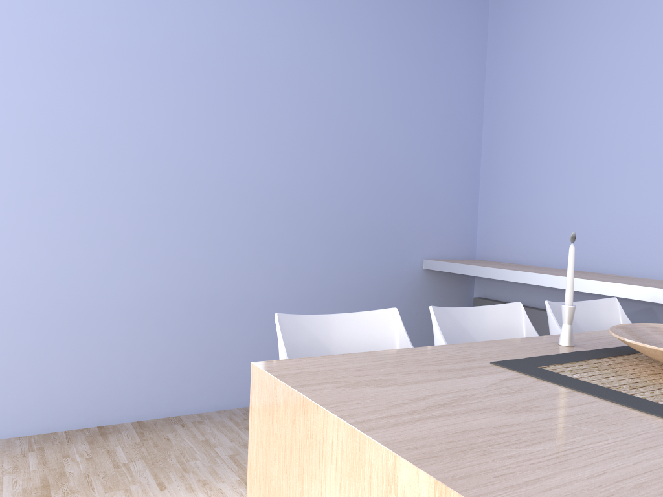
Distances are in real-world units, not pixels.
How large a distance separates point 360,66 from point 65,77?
1.65 metres

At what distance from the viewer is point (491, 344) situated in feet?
5.63

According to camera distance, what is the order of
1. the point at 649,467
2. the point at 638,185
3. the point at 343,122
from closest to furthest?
the point at 649,467
the point at 638,185
the point at 343,122

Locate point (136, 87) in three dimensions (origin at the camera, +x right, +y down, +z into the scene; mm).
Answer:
(-963, -799, 2842)

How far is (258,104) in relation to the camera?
3159 mm

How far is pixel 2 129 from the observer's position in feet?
8.44

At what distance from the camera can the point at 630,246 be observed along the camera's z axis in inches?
119

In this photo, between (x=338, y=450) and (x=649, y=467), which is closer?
(x=649, y=467)

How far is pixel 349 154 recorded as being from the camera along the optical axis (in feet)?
11.4

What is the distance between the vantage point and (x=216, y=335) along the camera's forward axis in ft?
10.2

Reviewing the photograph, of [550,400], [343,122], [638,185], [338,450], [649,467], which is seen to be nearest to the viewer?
[649,467]

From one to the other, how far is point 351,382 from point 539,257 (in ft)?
8.56

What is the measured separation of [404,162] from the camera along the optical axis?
367cm

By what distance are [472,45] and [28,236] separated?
2.97m

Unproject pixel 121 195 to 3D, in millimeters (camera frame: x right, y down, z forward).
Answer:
(-1038, -264, 2837)

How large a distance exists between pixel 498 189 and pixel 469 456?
125 inches

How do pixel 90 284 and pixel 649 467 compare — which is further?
pixel 90 284

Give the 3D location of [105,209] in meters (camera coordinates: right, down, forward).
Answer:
(-1.11, -0.19, 2.80)

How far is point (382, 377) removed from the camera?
51.2 inches

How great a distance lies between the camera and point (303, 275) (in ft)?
11.0

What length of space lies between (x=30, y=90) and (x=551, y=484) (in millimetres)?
2688

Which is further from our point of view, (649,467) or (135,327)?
(135,327)

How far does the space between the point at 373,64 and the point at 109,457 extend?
2579mm
